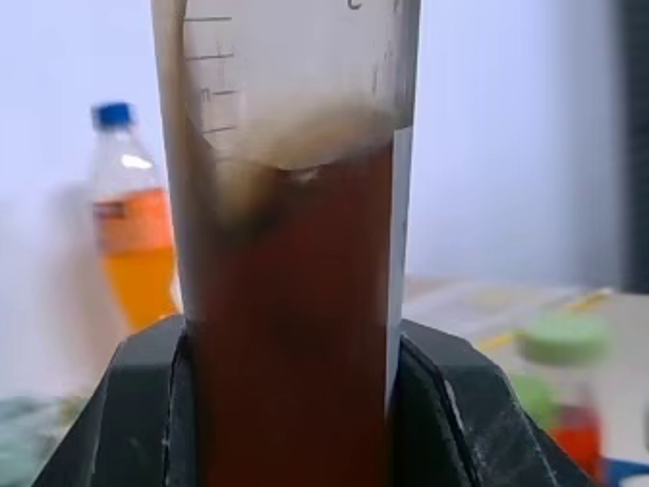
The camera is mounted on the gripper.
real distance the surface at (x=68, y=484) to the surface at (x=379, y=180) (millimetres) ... 40
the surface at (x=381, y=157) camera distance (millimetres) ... 75
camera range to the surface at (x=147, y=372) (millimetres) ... 76
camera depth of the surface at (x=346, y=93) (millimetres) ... 73
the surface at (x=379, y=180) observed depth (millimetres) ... 76
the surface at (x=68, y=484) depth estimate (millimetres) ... 62
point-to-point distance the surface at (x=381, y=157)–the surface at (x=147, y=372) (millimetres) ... 32
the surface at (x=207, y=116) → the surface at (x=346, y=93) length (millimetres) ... 13
